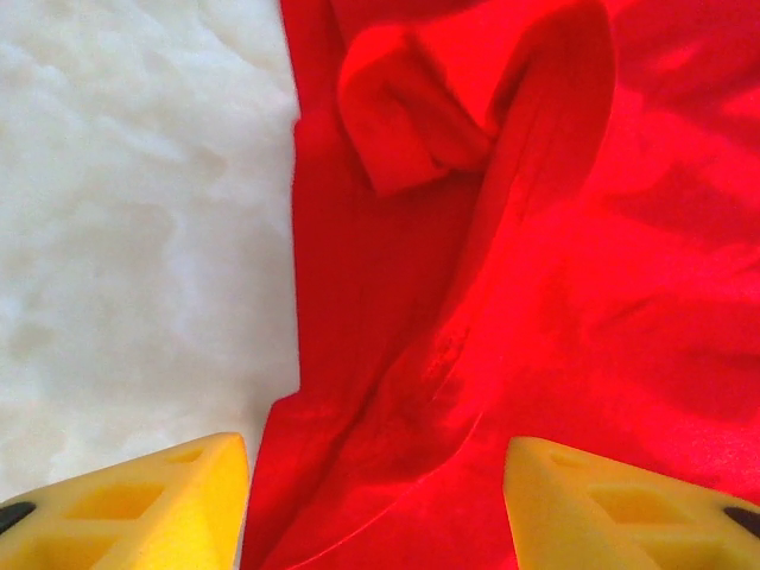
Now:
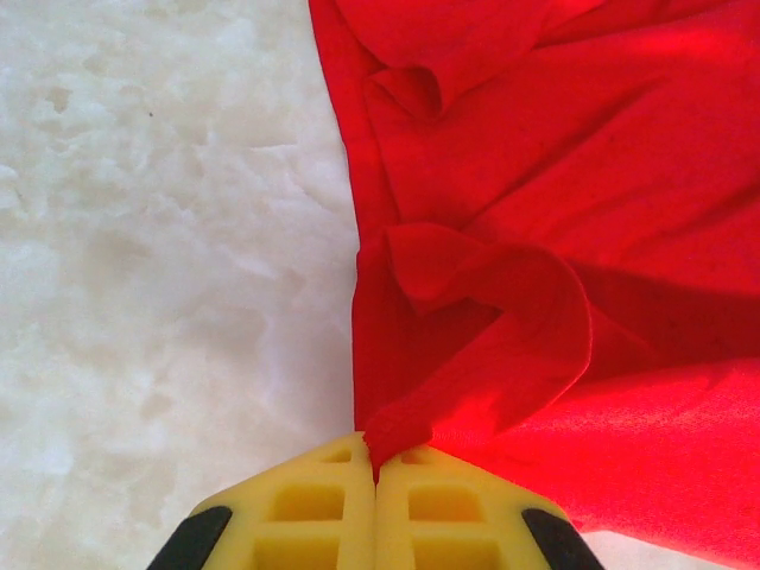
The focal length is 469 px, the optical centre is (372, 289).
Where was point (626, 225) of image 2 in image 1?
[659, 78]
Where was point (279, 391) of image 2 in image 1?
[197, 313]
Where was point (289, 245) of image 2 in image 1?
[200, 115]
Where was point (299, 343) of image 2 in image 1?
[222, 249]
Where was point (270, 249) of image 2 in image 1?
[174, 122]
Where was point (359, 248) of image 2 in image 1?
[298, 117]
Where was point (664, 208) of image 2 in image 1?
[711, 54]
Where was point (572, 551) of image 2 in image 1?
on the gripper
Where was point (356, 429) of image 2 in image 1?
[303, 359]
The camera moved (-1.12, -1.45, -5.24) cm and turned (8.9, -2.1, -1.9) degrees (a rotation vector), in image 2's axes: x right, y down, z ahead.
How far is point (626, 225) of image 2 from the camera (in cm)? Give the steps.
In image 1: (659, 78)
Lens distortion: small
Without the rotation = (659, 78) rotated by (-8.9, 2.1, 1.9) degrees = (672, 166)
Disparity in y = 166 - 225 = -59 px
Pixels from centre = 166 - 289 = -123 px
Depth = (focal length * move down - pixels from centre * move ahead) / disparity = (469 * (-1.45) - (-123) * (-5.24)) / (-59) = (-680.05 - 644.52) / (-59) = -1324.57 / (-59) = 22.5 cm
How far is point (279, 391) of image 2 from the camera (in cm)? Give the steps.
In image 1: (197, 313)
Lens distortion: small
Without the rotation = (197, 313) rotated by (-8.9, 2.1, 1.9) degrees = (211, 381)
Disparity in x = 211 - 279 = -68 px
Pixels from centre = 211 - 372 = -161 px
Depth = (focal length * move right - pixels from centre * move ahead) / disparity = (469 * (-1.12) - (-161) * (-5.24)) / (-68) = (-525.28 - 843.64) / (-68) = -1368.92 / (-68) = 20.1 cm
